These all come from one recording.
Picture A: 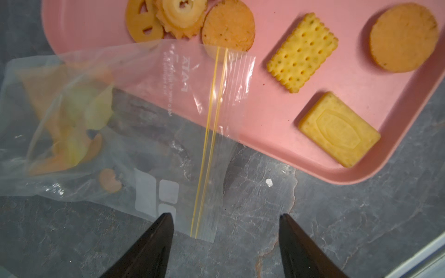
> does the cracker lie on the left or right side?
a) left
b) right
b)
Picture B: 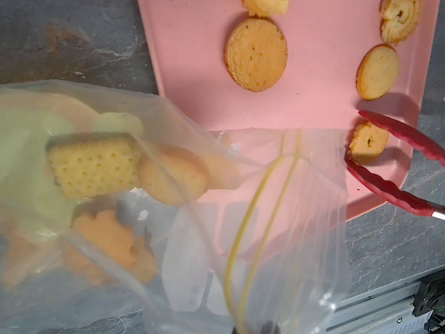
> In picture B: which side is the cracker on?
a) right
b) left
b)
